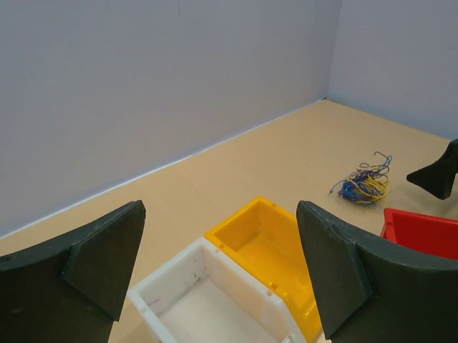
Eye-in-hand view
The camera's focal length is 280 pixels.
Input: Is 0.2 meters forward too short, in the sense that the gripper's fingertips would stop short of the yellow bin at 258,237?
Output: no
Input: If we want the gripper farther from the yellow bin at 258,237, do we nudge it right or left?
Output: left
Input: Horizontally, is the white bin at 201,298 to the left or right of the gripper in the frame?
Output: left
